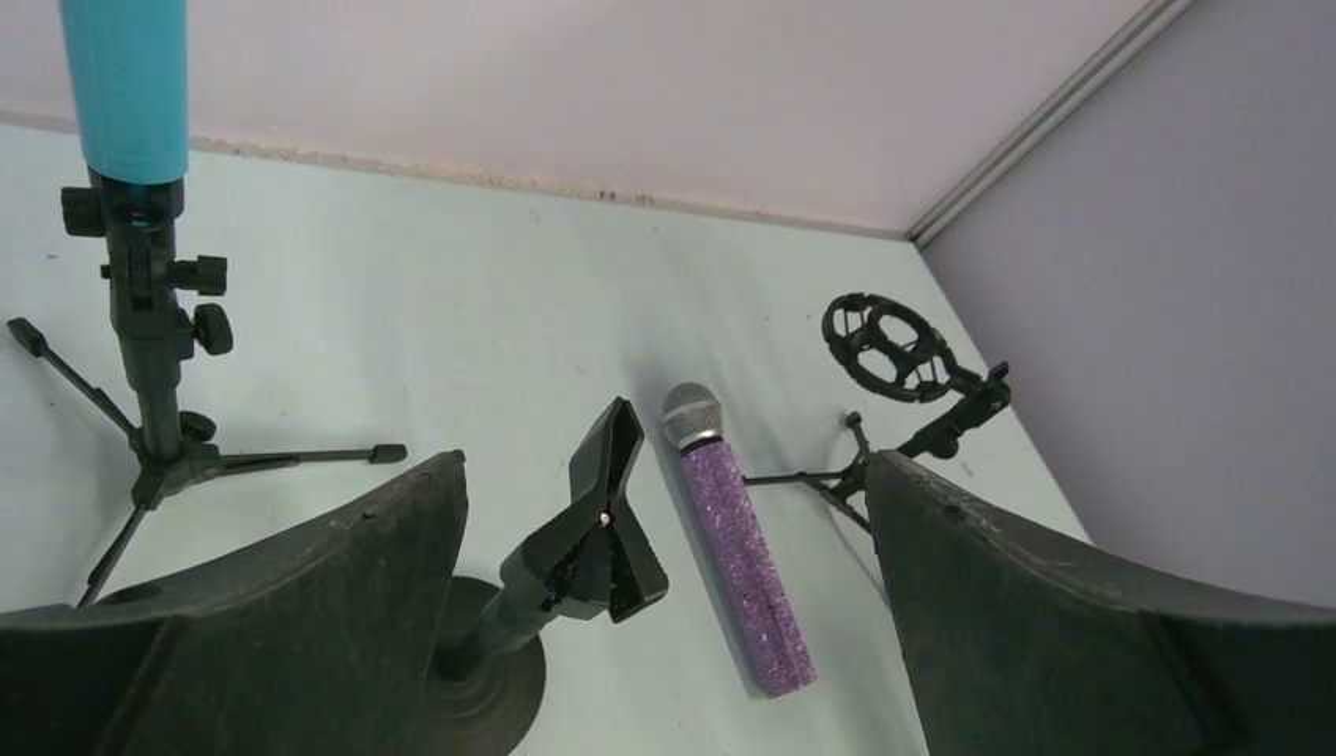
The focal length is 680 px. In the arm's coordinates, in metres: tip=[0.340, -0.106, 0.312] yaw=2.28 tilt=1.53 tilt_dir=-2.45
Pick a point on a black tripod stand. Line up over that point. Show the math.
Black tripod stand: at (118, 211)
Where the gripper would land: (539, 595)
Error right in the picture ≈ -0.167 m
Error up in the picture ≈ 0.121 m
Picture right, in the arm's axes = (cos(yaw), sin(yaw)) = (cos(2.28), sin(2.28)) = (-0.651, 0.759)
Picture up, in the arm's axes = (-sin(yaw), cos(yaw)) = (-0.759, -0.651)
Move = error right × picture right + error up × picture up = -0.167 × (-0.651, 0.759) + 0.121 × (-0.759, -0.651) = (0.017, -0.206) m
Target = tip + move = (0.340, -0.106) + (0.017, -0.206) = (0.357, -0.312) m
Distance to move = √(0.017² + (-0.206)²) = 0.207 m
Lined up before the move (within 0.02 m)? 0.207 ≥ 0.02, so no
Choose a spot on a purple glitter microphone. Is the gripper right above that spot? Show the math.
Purple glitter microphone: at (693, 413)
Where the gripper would land: (539, 595)
Error right in the picture ≈ 0.154 m
Error up in the picture ≈ 0.225 m
Picture right, in the arm's axes = (cos(yaw), sin(yaw)) = (cos(2.28), sin(2.28)) = (-0.651, 0.759)
Picture up, in the arm's axes = (-sin(yaw), cos(yaw)) = (-0.759, -0.651)
Move = error right × picture right + error up × picture up = 0.154 × (-0.651, 0.759) + 0.225 × (-0.759, -0.651) = (-0.271, -0.030) m
Target = tip + move = (0.340, -0.106) + (-0.271, -0.030) = (0.069, -0.136) m
Distance to move = √((-0.271)² + (-0.030)²) = 0.273 m
Lined up (within 0.02 m)? 0.273 ≥ 0.02, so no
